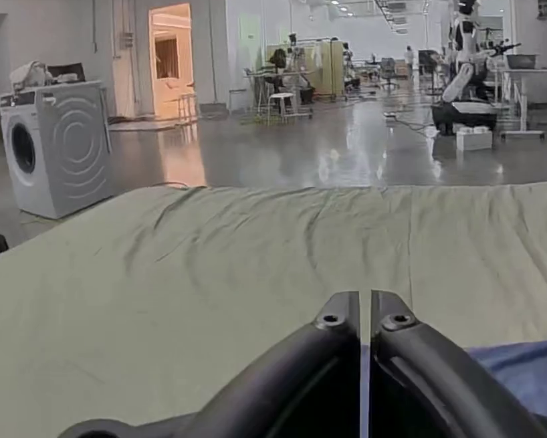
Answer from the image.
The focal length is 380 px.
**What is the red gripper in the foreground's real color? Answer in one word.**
Black.

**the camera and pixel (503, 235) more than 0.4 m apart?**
yes

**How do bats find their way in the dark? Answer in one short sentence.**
Many bats make high-pitched calls and listen for the echoes.

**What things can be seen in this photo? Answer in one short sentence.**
There is a gripper, a cloth-covered surface, a blue fabric, a washing machine, a robot, stools, tables and a lit doorway.

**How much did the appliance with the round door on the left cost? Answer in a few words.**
Can't tell from the photo.

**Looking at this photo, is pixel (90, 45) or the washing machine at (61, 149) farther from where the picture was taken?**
pixel (90, 45)

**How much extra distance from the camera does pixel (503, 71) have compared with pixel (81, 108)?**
1.0 m

